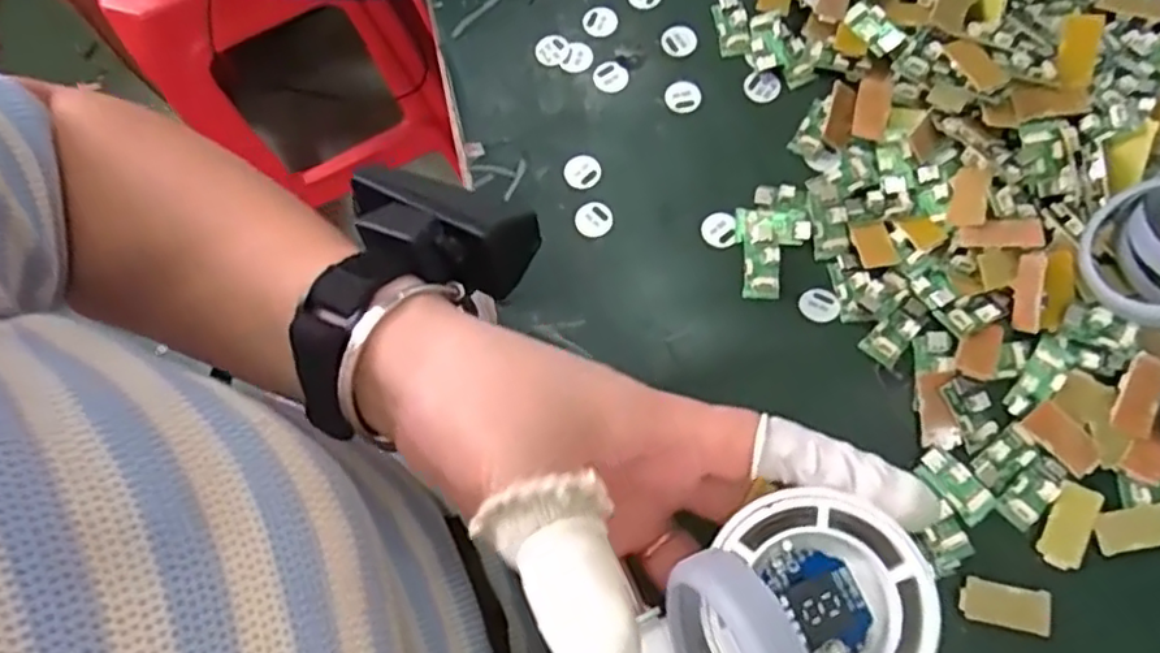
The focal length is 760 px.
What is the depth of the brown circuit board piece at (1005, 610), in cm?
29.2
